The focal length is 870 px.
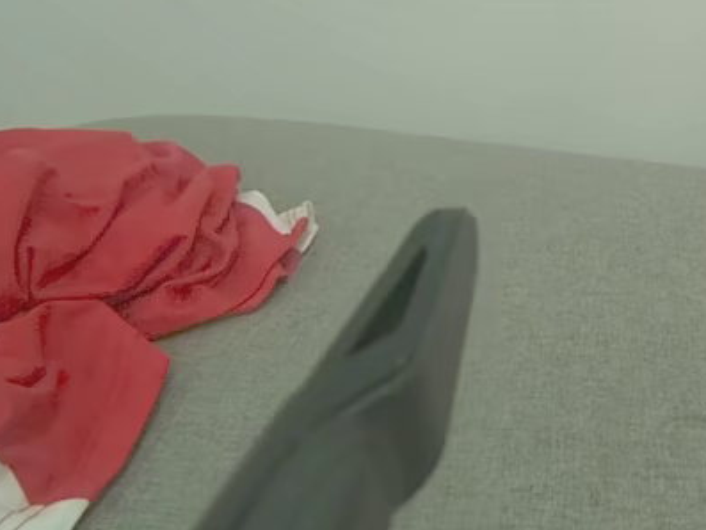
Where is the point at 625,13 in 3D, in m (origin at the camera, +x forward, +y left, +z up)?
(0.633, -0.206, 0.197)

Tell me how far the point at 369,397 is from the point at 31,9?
2.493ft

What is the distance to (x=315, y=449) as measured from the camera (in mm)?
78

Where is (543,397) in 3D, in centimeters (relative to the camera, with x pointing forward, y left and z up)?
(30.5, -6.7, -4.8)

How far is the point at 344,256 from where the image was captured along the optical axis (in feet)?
1.29

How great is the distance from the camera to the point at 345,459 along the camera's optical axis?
7.7cm

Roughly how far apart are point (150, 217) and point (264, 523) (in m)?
0.31

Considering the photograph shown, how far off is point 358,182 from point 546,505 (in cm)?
23.4

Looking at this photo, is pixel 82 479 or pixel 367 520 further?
pixel 82 479

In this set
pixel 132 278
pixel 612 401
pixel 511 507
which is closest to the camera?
pixel 511 507

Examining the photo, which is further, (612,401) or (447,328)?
(612,401)

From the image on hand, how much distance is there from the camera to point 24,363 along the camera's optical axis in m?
0.31

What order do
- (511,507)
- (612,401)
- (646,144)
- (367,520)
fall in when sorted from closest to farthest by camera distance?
1. (367,520)
2. (511,507)
3. (612,401)
4. (646,144)

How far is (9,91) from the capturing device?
2.648 feet

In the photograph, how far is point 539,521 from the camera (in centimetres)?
26.2

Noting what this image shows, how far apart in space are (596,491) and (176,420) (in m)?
0.14

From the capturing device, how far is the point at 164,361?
1.073ft

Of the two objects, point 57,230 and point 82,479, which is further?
point 57,230

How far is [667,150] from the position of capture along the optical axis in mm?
673

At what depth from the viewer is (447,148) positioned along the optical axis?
0.51 meters

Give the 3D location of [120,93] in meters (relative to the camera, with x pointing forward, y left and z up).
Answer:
(0.782, 0.185, 0.143)

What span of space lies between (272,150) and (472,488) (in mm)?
281

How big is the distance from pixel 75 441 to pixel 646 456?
180 millimetres
